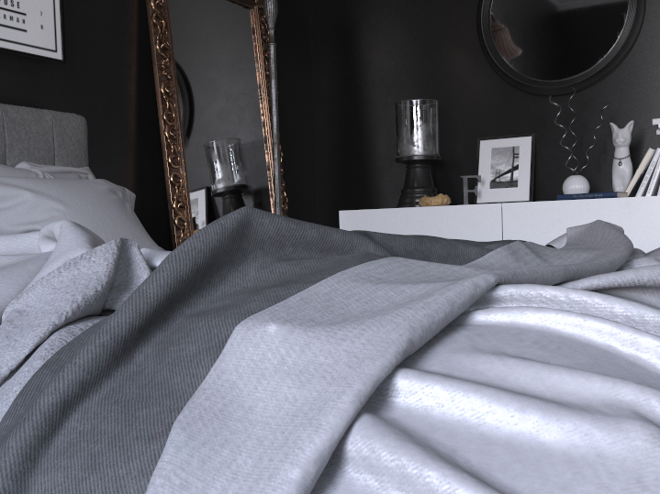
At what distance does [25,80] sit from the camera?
3.34 m

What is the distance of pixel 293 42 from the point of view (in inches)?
201

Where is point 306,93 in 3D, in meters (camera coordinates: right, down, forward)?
(-0.15, -0.98, 5.22)

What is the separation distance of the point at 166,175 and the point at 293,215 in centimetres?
129

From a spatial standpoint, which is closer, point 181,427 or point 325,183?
point 181,427

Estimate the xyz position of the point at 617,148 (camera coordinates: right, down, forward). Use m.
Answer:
(1.44, -0.50, 4.05)

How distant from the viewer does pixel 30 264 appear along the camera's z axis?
4.86ft

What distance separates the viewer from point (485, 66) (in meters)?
4.71

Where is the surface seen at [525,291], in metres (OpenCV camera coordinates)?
(0.25, 0.06, 1.03)

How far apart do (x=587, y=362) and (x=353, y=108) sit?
4410 mm

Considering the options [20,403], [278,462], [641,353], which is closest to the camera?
[278,462]

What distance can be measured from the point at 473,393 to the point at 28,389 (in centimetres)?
54

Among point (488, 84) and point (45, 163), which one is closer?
point (45, 163)

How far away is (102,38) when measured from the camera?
3.71 m

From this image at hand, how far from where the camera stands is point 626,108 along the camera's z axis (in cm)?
432

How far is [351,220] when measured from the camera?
4441 mm

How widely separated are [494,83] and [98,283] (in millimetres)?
3781

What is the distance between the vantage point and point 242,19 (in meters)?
4.57

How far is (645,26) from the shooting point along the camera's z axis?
4.26 metres

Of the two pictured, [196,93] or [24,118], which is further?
[196,93]

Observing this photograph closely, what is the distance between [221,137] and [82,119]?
1.00 metres

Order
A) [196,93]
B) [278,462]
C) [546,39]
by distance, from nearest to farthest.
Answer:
[278,462]
[196,93]
[546,39]

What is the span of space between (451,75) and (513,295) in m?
3.96
